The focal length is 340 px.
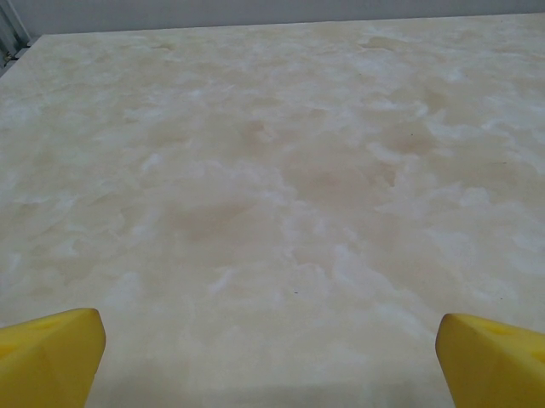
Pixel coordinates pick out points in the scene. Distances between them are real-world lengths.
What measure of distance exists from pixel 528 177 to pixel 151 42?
35.2 centimetres

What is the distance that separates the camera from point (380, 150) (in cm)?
22.5

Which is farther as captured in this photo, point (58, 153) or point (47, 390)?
point (58, 153)

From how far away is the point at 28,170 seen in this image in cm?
22.9

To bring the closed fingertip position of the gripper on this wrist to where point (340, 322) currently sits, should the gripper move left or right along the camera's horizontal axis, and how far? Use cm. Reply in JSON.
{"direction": "right", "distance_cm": 3.3}

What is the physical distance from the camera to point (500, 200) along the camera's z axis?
19.4 centimetres

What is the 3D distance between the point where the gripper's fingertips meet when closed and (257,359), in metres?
0.060

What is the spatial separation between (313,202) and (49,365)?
151 mm

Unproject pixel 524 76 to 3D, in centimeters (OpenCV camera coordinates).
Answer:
(21.6, -10.9, 27.7)

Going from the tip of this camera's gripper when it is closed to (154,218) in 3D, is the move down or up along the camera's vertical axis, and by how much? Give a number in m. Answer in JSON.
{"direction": "up", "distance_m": 0.027}

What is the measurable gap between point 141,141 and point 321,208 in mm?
141

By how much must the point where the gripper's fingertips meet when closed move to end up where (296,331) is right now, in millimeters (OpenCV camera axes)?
(13, 22, 57)

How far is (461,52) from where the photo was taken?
0.308m

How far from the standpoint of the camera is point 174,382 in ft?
0.457

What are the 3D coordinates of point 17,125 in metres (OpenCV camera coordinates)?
(-0.199, -0.065, 0.265)

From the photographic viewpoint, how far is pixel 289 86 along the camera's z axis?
0.282 metres

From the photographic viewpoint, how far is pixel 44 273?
0.176m

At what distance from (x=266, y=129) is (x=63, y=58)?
245 mm

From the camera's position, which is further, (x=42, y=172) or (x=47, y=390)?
(x=42, y=172)

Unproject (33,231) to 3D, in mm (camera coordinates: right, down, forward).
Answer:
(-137, 15, 194)

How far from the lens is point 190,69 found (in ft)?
1.011

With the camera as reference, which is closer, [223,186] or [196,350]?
[196,350]

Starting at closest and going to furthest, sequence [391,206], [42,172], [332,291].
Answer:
[332,291]
[391,206]
[42,172]

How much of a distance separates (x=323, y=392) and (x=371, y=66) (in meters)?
0.267

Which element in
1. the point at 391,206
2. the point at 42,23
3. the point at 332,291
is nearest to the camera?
the point at 332,291

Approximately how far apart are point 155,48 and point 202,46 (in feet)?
0.157

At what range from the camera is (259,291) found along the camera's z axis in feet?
0.539
